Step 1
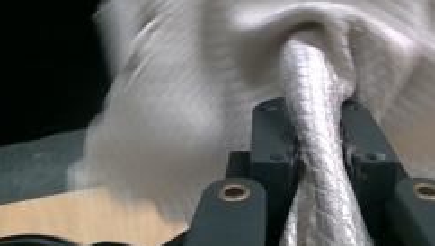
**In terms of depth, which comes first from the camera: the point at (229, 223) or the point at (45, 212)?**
the point at (229, 223)

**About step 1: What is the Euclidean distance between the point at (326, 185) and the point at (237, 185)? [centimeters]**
about 1.7 centimeters

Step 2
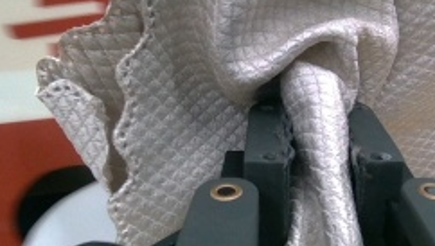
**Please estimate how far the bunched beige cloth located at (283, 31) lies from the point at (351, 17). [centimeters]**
about 1.7 centimeters

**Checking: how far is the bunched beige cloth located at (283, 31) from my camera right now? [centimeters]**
about 8.8 centimeters

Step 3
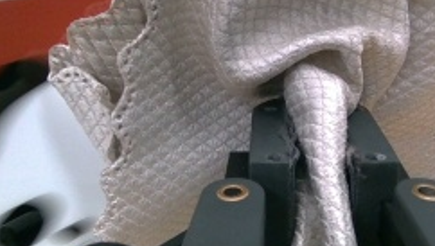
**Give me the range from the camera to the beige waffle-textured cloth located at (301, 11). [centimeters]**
about 8.6 centimeters

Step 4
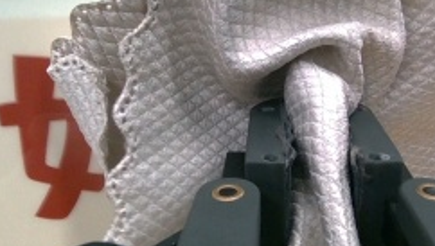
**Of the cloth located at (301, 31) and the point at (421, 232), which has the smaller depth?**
the point at (421, 232)

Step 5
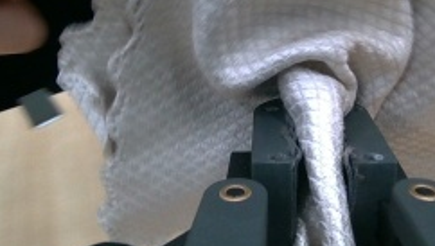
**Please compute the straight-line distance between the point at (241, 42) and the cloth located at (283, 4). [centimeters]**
about 1.3 centimeters

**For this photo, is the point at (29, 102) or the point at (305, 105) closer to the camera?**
the point at (305, 105)

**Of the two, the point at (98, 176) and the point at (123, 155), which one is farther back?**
the point at (98, 176)

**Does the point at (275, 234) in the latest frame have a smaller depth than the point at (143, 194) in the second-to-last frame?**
yes

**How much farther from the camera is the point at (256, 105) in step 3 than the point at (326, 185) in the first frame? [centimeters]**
2.3 centimeters

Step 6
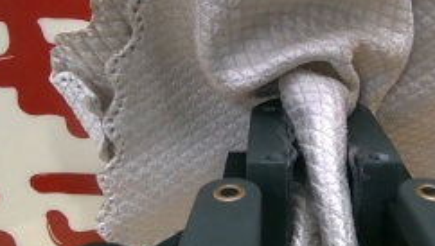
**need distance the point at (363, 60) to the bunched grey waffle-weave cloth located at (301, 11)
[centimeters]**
about 1.9 centimeters

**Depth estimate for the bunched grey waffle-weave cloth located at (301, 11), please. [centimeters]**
about 8.7 centimeters

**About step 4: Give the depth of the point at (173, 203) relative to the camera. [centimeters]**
about 10.2 centimeters

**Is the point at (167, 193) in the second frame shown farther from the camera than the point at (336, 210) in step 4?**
yes

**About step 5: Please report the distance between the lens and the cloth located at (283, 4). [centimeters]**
about 8.5 centimeters

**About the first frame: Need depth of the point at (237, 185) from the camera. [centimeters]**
about 7.2 centimeters

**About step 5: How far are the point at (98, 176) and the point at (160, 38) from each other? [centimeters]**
about 17.9 centimeters

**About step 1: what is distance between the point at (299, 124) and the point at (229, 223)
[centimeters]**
about 2.9 centimeters

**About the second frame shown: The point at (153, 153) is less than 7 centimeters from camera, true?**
no

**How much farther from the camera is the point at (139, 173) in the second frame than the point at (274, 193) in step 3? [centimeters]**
2.0 centimeters

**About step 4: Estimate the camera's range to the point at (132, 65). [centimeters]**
about 9.3 centimeters

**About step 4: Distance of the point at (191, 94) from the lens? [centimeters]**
about 9.8 centimeters

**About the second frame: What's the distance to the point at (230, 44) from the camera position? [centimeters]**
about 8.7 centimeters

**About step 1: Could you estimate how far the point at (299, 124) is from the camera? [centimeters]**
about 8.3 centimeters

